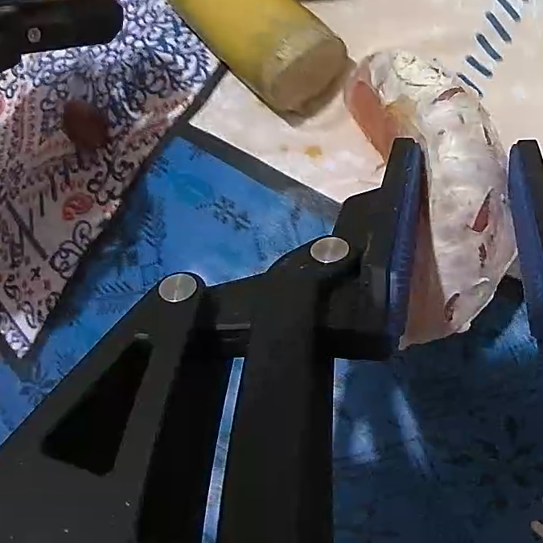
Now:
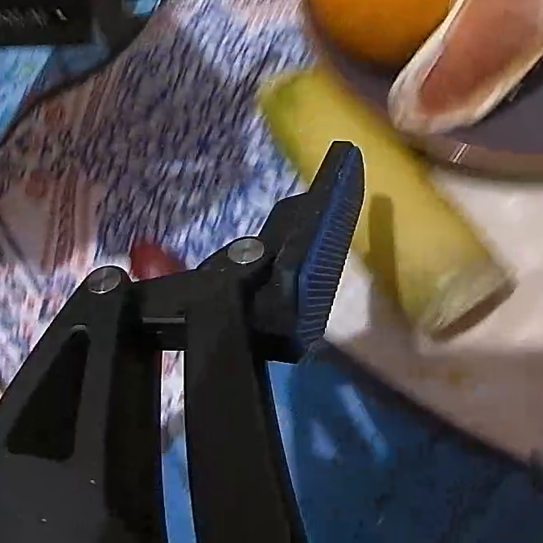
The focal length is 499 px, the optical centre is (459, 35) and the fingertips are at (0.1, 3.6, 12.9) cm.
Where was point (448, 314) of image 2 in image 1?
[300, 89]
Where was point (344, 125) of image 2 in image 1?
out of view
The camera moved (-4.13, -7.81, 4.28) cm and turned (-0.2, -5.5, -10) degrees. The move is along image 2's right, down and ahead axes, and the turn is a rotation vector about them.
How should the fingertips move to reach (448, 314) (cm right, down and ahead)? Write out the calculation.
Same point in image 1: (300, 89)
Lens distortion: too large to triangulate
Estimated depth ≈ 12.2 cm
Right of the camera ≈ -0.3 cm
Down from the camera ≈ 7.7 cm
From the fingertips = (right, down, depth) − fingertips = (-0.3, 7.7, 12.2) − (0.1, 3.6, 12.9) = (-0.4, 4.1, -0.7) cm
Between the fingers? no
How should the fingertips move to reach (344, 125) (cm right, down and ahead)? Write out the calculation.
Same point in image 1: out of view, so can't triangulate
Estimated depth ≈ 16.5 cm
Right of the camera ≈ -3.9 cm
Down from the camera ≈ 3.1 cm
From the fingertips = (right, down, depth) − fingertips = (-3.9, 3.1, 16.5) − (0.1, 3.6, 12.9) = (-4.0, -0.5, 3.6) cm
Between the fingers? no
